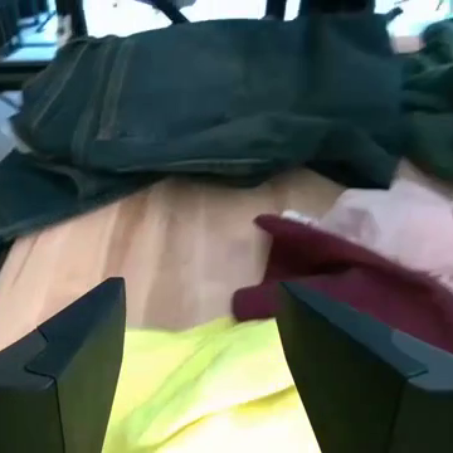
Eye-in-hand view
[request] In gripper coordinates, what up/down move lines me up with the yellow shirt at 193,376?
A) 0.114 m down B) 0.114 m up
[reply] A)
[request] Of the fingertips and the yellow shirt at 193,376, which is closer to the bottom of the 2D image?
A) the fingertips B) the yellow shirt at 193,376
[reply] B)
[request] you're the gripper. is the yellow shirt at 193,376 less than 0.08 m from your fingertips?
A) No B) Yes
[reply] A)
